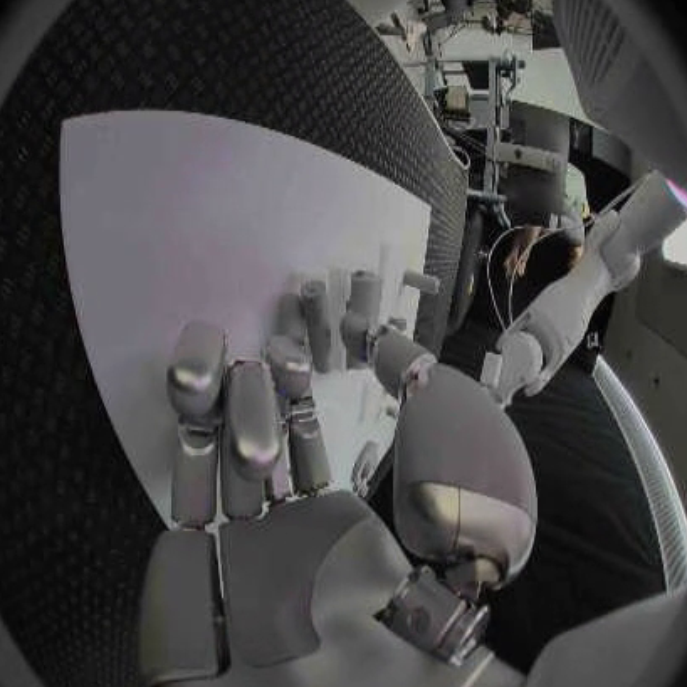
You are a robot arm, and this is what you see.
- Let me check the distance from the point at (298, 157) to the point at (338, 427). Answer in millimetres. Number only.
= 204
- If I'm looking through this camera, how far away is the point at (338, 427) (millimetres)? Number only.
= 237
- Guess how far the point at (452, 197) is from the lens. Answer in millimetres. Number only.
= 432
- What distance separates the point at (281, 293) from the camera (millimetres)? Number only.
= 133
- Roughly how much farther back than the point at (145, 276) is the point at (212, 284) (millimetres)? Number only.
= 27
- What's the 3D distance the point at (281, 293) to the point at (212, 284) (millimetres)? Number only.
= 44
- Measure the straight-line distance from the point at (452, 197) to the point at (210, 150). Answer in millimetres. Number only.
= 502
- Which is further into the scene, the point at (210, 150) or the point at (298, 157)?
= point at (298, 157)
